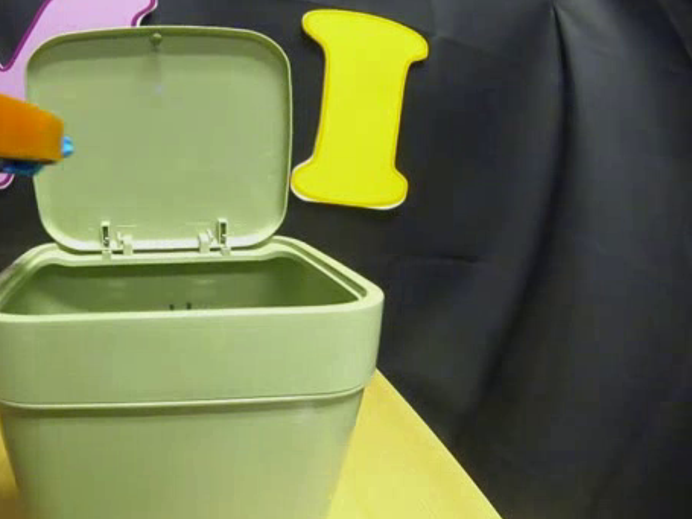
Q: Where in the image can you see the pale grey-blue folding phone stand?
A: Not in this picture
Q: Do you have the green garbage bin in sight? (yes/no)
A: Yes
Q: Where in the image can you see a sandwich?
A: Sandwich not visible
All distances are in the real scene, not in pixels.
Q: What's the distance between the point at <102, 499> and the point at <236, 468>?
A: 2.7 inches
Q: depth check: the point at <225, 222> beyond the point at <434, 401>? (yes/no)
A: No
